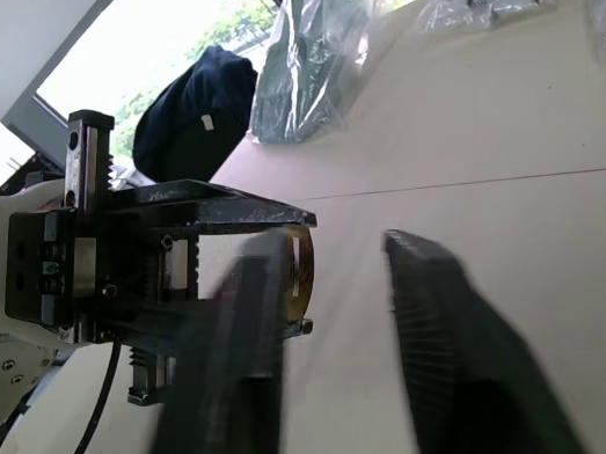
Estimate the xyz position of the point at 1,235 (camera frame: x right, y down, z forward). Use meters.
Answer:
(-0.103, 0.003, 0.154)

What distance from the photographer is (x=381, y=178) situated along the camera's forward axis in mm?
375

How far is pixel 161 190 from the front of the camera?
5.91 inches

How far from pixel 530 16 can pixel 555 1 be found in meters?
0.021

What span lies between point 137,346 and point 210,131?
797 mm

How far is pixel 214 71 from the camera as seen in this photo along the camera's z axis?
886 millimetres

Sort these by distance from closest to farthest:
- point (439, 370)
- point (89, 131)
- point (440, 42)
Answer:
point (439, 370), point (89, 131), point (440, 42)

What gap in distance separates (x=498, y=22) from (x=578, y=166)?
0.714 ft

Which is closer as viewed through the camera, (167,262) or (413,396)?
(413,396)

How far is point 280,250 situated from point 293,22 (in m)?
0.504

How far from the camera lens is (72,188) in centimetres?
14.7

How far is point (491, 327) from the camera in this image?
0.221ft

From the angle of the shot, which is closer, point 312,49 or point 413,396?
point 413,396

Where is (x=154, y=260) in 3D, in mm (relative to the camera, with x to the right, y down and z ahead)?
(-55, 12, 169)

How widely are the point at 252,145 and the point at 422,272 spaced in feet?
1.976

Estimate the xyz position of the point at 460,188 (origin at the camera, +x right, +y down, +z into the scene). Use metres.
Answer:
(0.104, -0.026, 0.302)

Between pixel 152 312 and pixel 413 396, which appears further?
pixel 152 312

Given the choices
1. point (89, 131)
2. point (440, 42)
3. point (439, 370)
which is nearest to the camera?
point (439, 370)

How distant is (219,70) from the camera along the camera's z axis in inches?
34.97

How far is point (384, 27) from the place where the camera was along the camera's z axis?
521 mm

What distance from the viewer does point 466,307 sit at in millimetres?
70

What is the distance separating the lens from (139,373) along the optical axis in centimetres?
15.3

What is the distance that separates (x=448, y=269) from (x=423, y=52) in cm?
43.9
